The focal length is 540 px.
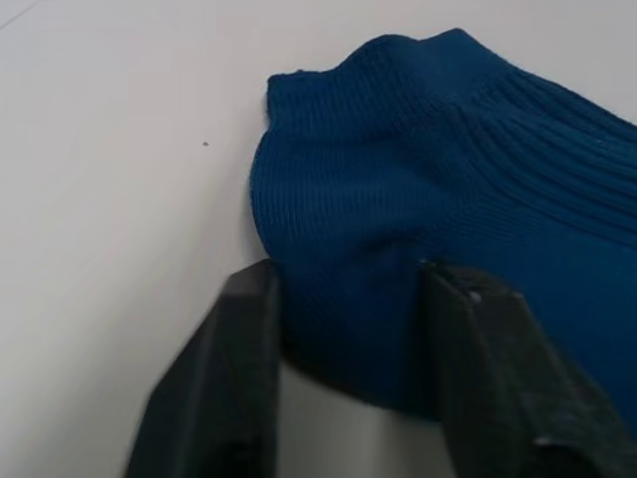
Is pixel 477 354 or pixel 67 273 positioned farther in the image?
pixel 67 273

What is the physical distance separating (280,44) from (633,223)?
0.299ft

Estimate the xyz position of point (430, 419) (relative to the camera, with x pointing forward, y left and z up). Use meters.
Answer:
(0.088, -0.018, -0.029)

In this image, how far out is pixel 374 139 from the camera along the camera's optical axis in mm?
113

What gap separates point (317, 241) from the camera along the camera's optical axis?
9.7cm

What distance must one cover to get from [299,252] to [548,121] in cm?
6.0

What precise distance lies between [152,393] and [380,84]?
8.0 centimetres

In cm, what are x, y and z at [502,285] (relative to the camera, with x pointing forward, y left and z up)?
(7.6, -2.5, -0.6)

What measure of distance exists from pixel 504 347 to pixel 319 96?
0.240ft

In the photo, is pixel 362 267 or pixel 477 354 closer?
pixel 477 354

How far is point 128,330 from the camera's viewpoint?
96mm

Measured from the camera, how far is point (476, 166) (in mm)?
107

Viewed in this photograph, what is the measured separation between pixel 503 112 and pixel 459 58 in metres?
0.02

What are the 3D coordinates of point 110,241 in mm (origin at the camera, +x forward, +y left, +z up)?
(107, 41, -1)

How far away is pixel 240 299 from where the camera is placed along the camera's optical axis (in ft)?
0.25

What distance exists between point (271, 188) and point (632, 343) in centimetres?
6.8

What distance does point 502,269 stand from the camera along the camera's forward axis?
0.326 ft

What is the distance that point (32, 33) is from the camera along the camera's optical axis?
5.72 inches

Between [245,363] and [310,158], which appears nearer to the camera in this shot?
[245,363]

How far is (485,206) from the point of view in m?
0.10

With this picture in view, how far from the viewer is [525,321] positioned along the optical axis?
0.228 ft
